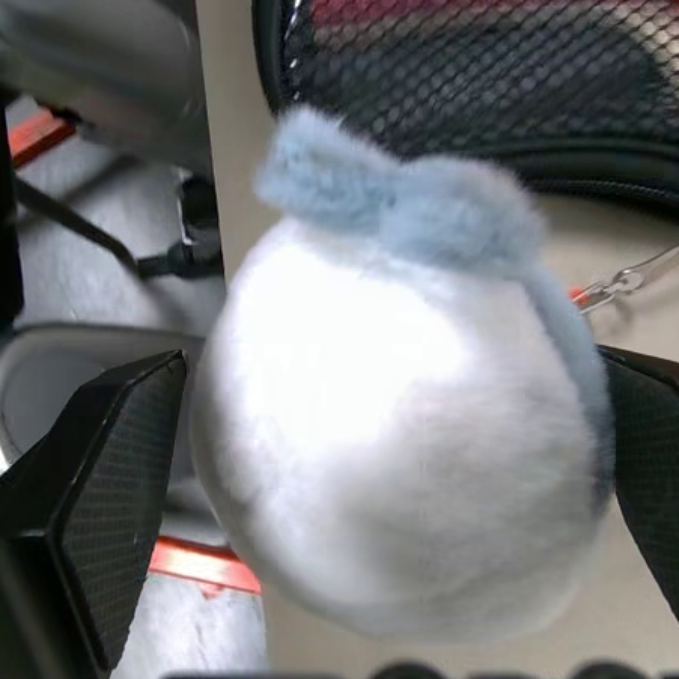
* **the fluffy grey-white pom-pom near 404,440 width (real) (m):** 0.063
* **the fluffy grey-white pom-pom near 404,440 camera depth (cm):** 7.8
